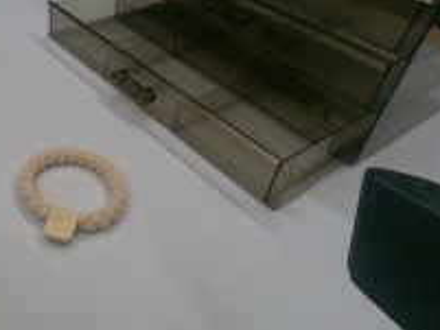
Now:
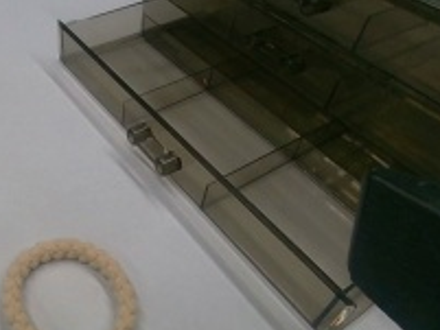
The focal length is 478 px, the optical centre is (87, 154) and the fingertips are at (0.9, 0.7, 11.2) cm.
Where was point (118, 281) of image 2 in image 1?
[110, 172]
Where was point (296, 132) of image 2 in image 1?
[246, 73]
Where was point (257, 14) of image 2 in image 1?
out of view
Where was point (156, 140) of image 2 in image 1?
[134, 81]
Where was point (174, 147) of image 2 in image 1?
[149, 83]
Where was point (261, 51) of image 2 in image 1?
[214, 10]
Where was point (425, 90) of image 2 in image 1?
[332, 25]
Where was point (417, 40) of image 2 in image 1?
out of view
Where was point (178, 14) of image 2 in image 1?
out of view
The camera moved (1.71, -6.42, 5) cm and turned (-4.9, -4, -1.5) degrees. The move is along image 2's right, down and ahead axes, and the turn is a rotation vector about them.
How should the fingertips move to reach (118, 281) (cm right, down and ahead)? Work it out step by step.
Same point in image 1: (110, 172)
Lens distortion: small
Without the rotation = (110, 172) rotated by (4.9, 4, 1.5) degrees = (144, 132)
Disparity in y = 132 − 281 = -149 px
Pixels from centre = 132 − 154 = -22 px
Depth = (focal length × move down − pixels from centre × move ahead) ÷ disparity = (478 × (-6.42) − (-22) × 5) ÷ (-149) = (-3068.76 − (-110)) ÷ (-149) = -2958.76 ÷ (-149) = 19.9 cm
Right of the camera = (x − centre x) × depth ÷ focal length = (118 − 87) × 19.9 ÷ 478 = 1.3 cm
Down from the camera = (y − centre y) × depth ÷ focal length = (281 − 154) × 19.9 ÷ 478 = 5.3 cm
From the fingertips = (right, down, depth) − fingertips = (1.3, 5.3, 19.9) − (0.9, 0.7, 11.2) = (0.4, 4.6, 8.7) cm
Would the fingertips close on that exact spot? no
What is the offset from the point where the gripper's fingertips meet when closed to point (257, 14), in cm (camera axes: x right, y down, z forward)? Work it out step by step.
Same point in image 1: out of view, so can't triangulate
Estimated depth ≈ 25.3 cm
Right of the camera = (x − centre x) × depth ÷ focal length = (257 − 87) × 25.3 ÷ 478 = 9.0 cm
Down from the camera = (y − centre y) × depth ÷ focal length = (14 − 154) × 25.3 ÷ 478 = -7.4 cm
From the fingertips = (right, down, depth) − fingertips = (9.0, -7.4, 25.3) − (0.9, 0.7, 11.2) = (8.1, -8.1, 14.1) cm
Would the fingertips close on that exact spot? no
